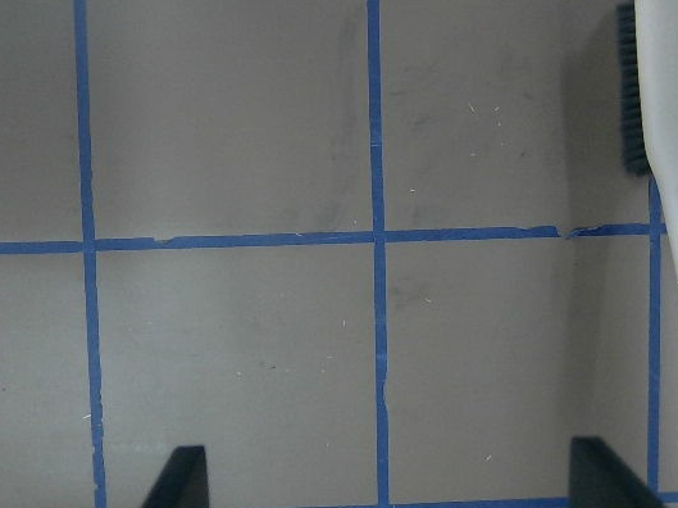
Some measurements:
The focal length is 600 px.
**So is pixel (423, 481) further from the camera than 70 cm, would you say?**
no

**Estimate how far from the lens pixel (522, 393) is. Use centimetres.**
52.0 cm

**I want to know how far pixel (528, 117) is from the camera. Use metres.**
0.499 m

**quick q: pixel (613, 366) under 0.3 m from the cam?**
no

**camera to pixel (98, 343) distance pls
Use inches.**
20.0 in

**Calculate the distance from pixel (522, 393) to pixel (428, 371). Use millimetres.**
84 mm

